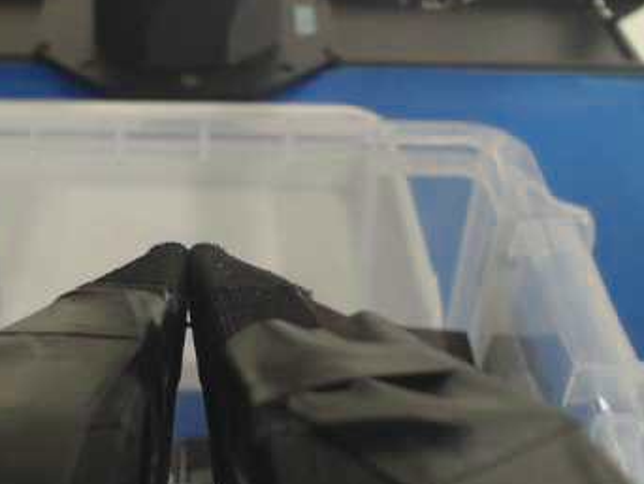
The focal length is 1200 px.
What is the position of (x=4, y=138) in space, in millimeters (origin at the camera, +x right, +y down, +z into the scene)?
(-114, -37, 423)

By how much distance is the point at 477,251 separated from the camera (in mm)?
440

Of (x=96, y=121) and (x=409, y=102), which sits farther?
(x=409, y=102)

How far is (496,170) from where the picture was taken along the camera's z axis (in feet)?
1.408

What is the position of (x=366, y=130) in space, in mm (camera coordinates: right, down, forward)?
(16, -41, 440)

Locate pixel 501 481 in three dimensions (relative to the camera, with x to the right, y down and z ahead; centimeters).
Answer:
(1.1, 1.5, 7.5)

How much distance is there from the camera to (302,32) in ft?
2.747

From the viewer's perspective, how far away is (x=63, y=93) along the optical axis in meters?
0.754

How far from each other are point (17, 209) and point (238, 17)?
33.4 centimetres

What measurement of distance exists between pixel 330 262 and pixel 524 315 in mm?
104

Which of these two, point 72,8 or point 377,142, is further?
point 72,8

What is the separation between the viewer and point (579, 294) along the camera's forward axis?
1.214ft

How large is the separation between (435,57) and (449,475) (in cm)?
78.8

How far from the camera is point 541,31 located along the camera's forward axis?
35.55 inches

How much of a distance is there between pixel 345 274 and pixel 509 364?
93 millimetres

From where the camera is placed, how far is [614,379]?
0.340 meters

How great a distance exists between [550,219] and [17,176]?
19.6 cm

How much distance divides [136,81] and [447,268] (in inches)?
13.86

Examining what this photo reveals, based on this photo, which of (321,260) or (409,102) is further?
(409,102)

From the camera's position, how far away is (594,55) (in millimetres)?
870

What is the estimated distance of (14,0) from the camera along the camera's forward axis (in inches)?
34.72
